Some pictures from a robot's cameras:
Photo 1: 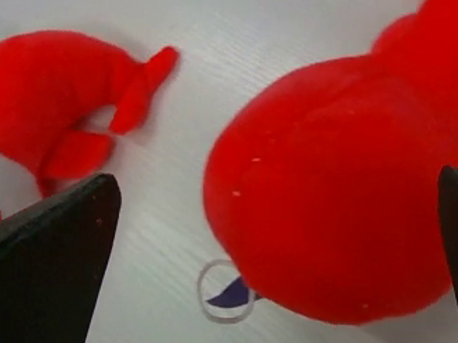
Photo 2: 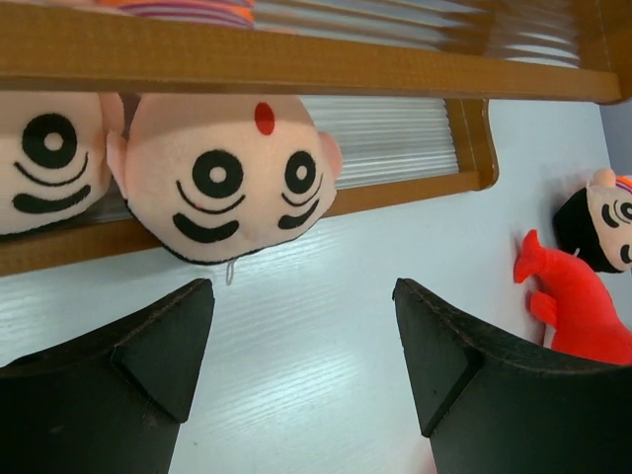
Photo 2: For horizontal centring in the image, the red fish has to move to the left.
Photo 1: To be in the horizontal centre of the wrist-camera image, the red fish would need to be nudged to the left.
